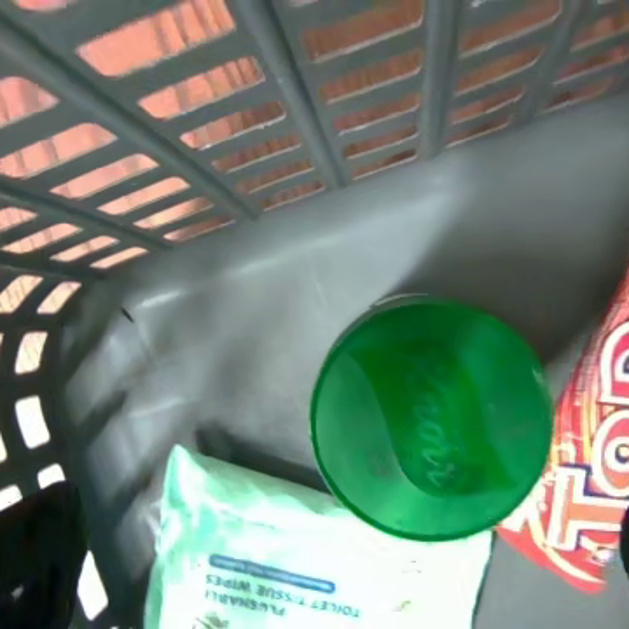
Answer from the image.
### Numbering them 1 and 2 from the left in this photo, which gets number 1, the pale green wipes pack at (294, 568) or the green-lidded bottle at (432, 418)?
the pale green wipes pack

### With the camera turning leftward, would whatever is at the centre of the current view leave the shot later or earlier than the green-lidded bottle at (432, 418)?
later

### In top-left-origin pixel coordinates, is the y of the green-lidded bottle at (432, 418) minus the y of the pale green wipes pack at (294, 568) negative or positive?
negative

### Working up from the photo's lower edge, would the pale green wipes pack at (294, 568) be met later than the green-lidded bottle at (432, 418)?
no

